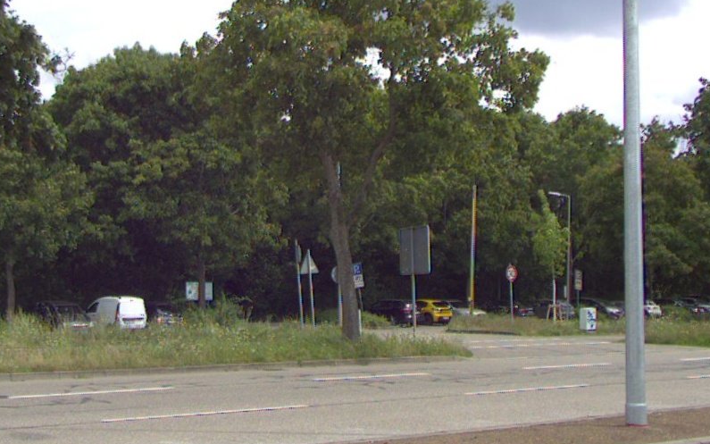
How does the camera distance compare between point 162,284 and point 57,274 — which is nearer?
point 57,274

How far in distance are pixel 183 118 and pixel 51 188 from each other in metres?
8.99

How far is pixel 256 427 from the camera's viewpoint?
8776 millimetres

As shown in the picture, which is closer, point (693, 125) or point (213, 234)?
point (213, 234)

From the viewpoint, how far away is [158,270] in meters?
46.6

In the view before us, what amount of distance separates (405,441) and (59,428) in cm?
356

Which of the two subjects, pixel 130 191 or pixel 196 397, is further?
pixel 130 191

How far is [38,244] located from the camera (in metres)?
35.9

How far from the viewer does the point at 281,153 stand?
82.9 feet

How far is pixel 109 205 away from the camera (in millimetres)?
42692

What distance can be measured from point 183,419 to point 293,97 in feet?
46.9

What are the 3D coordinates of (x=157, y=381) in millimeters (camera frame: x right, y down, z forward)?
(-3195, 2486, 13885)

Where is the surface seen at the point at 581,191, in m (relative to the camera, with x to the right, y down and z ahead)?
(13.41, -1.70, 57.36)

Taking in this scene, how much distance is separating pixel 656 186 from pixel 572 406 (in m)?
39.8

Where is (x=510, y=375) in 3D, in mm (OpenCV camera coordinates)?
(2557, 2523, 15533)

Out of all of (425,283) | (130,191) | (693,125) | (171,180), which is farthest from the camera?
(425,283)

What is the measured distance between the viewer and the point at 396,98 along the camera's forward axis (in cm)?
2373

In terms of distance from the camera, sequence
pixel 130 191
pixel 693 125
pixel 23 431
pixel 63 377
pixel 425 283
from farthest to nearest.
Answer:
pixel 425 283 → pixel 693 125 → pixel 130 191 → pixel 63 377 → pixel 23 431

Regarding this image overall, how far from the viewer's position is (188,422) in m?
9.07

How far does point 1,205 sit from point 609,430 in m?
31.3

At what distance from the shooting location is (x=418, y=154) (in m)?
23.7

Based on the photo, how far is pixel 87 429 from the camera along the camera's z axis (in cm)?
840

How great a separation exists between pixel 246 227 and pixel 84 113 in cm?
947
